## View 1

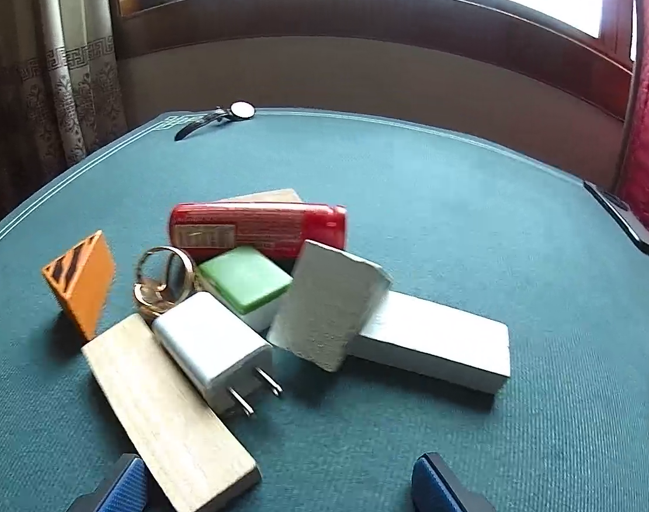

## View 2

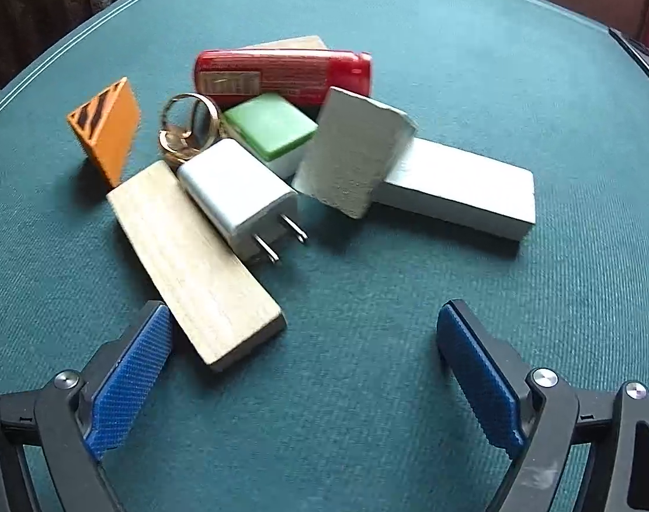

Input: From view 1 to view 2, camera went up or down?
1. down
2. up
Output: 1. down
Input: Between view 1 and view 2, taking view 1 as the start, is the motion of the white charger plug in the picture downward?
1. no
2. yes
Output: 1. no
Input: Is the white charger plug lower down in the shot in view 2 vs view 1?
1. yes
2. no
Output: 2. no
